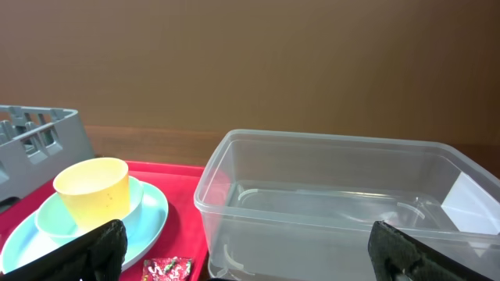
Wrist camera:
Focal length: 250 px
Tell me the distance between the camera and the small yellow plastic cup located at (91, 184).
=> 28.8 centimeters
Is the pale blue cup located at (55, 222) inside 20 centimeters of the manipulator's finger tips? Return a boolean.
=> False
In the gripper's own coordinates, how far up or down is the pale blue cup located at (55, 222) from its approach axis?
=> 14.3 centimeters down
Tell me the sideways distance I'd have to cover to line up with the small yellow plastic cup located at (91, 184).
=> 18.0 centimeters left
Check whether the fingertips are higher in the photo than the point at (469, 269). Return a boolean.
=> True
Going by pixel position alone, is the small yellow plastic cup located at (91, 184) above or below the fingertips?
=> Above
